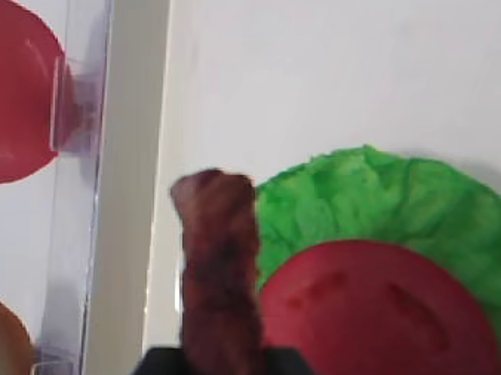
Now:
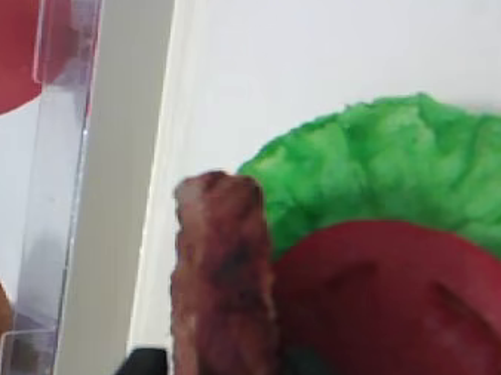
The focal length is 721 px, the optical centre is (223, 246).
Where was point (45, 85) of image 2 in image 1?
[59, 152]
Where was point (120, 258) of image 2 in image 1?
[131, 293]
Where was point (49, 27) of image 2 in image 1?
[60, 105]
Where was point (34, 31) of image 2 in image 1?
[46, 109]
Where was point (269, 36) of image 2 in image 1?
[244, 103]
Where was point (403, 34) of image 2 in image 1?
[350, 99]
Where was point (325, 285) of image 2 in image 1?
[306, 293]
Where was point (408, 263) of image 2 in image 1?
[367, 270]
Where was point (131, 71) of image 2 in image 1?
[131, 137]
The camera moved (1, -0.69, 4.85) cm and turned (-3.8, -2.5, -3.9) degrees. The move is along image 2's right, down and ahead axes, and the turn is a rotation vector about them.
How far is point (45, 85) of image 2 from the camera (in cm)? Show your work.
Same point in image 1: (59, 152)
Lens distortion: small
Without the rotation = (59, 152) rotated by (3.8, 2.5, 3.9) degrees = (98, 94)
Shift in x = 98 − 45 = 53 px
Pixels from centre = 98 − 223 = -125 px
Depth = (focal length × move right − pixels from centre × move ahead) ÷ shift = (721 × 1 − (-125) × 4.85) ÷ 53 = (721 − (-606.25)) ÷ 53 = 1327.25 ÷ 53 = 25.0 cm
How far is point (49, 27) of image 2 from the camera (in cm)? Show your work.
Same point in image 1: (60, 105)
Lens distortion: small
Without the rotation = (60, 105) rotated by (3.8, 2.5, 3.9) degrees = (102, 46)
Shift in x = 102 − 49 = 53 px
Pixels from centre = 102 − 223 = -121 px
Depth = (focal length × move right − pixels from centre × move ahead) ÷ shift = (721 × 1 − (-121) × 4.85) ÷ 53 = (721 − (-586.85)) ÷ 53 = 1307.85 ÷ 53 = 24.7 cm
